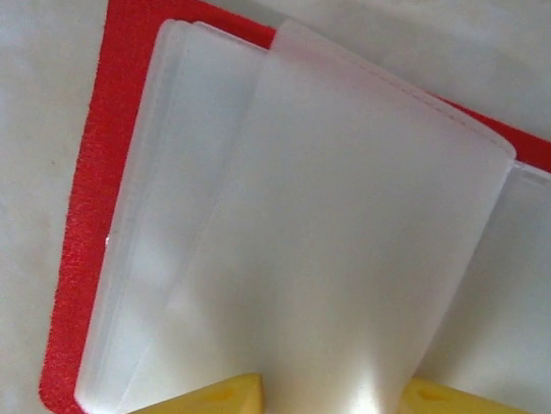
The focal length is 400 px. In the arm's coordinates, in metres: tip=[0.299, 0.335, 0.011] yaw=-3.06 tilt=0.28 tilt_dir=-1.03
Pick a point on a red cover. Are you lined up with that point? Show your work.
Red cover: at (136, 15)
Going straight down, the gripper lands at: (328, 393)
Error right in the image ≈ -0.040 m
Error up in the image ≈ 0.084 m
Image right, in the arm's axes = (cos(yaw), sin(yaw)) = (cos(-3.06), sin(-3.06)) = (-0.997, -0.082)
Image up, in the arm's axes = (-sin(yaw), cos(yaw)) = (0.082, -0.997)
Move = error right × image right + error up × image up = -0.040 × (-0.997, -0.082) + 0.084 × (0.082, -0.997) = (0.047, -0.080) m
Goal = tip + move = (0.299, 0.335) + (0.047, -0.080) = (0.346, 0.255) m
Length of the move = √(0.047² + (-0.080)²) = 0.093 m
Lined up (within 0.02 m)? 0.093 ≥ 0.02, so no
